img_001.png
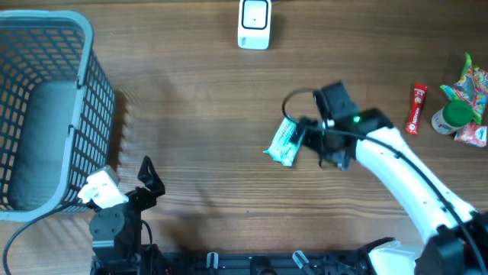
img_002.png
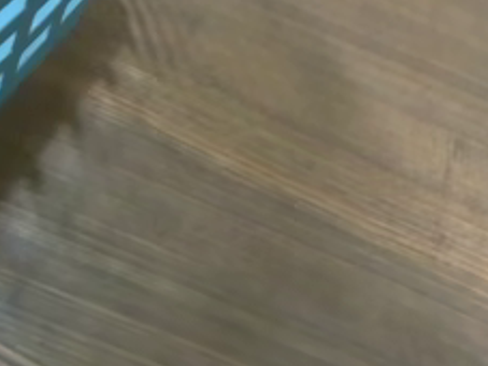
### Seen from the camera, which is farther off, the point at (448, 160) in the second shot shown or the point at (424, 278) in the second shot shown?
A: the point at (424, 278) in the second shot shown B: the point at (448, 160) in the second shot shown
B: the point at (448, 160) in the second shot shown

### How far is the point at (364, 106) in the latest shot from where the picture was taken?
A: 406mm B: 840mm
A: 406mm

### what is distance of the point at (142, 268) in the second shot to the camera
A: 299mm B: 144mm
A: 299mm

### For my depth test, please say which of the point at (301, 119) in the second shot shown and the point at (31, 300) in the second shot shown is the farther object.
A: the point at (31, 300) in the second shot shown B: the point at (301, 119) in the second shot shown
B: the point at (301, 119) in the second shot shown

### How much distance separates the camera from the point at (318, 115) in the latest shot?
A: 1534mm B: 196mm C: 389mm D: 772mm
C: 389mm

